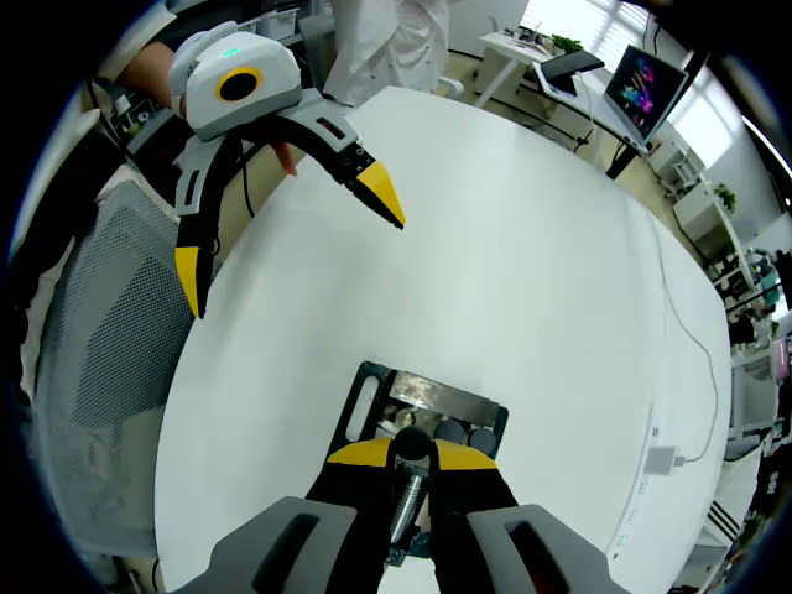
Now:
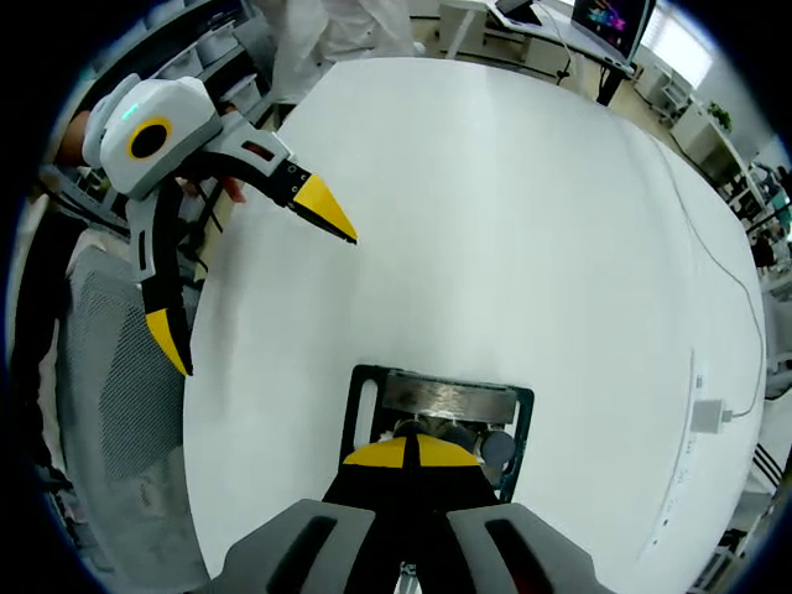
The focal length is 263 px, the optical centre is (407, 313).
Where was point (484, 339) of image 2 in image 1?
[474, 358]
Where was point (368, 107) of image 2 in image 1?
[411, 132]
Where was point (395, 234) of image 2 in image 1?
[416, 253]
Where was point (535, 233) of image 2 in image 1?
[531, 279]
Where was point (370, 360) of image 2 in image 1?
[375, 358]
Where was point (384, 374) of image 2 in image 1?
[386, 372]
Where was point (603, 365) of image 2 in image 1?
[570, 400]
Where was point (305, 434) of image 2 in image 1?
[297, 413]
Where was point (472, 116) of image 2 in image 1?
[499, 166]
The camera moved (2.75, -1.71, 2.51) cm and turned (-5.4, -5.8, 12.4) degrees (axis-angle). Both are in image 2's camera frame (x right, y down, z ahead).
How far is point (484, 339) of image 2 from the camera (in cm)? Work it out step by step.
Match in image 1: (474, 358)
Lens distortion: small
With the camera's turn undone = (474, 358) rotated by (5.4, 5.8, -12.4) degrees = (508, 315)
Parallax in x = 508 − 484 = 24 px
Pixels from centre = 508 − 407 = 101 px
Depth = (focal length × move right − pixels from centre × move ahead) ÷ parallax = (263 × 2.75 − 101 × 2.51) ÷ 24 = (723.25 − 253.51) ÷ 24 = 469.74 ÷ 24 = 19.6 cm
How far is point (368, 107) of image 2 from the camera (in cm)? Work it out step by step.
Match in image 1: (411, 132)
Lens distortion: too large to triangulate
Depth ≈ 25.8 cm
